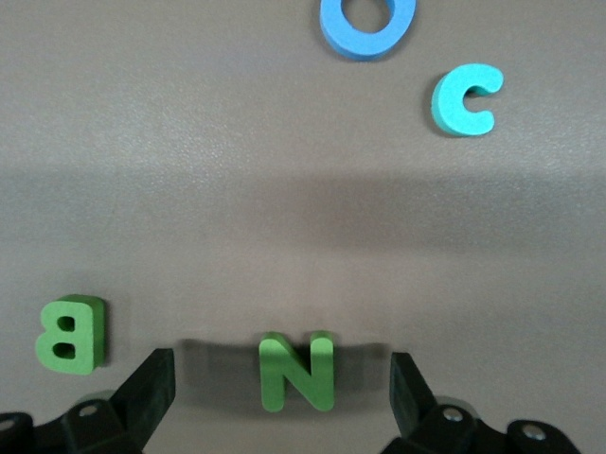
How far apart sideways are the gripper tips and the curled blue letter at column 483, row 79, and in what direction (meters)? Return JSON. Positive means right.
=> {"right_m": 0.07}
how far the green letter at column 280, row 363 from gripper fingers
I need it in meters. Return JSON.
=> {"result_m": 0.02}
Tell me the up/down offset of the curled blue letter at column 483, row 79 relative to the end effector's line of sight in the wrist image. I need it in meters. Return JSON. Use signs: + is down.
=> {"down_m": -0.12}
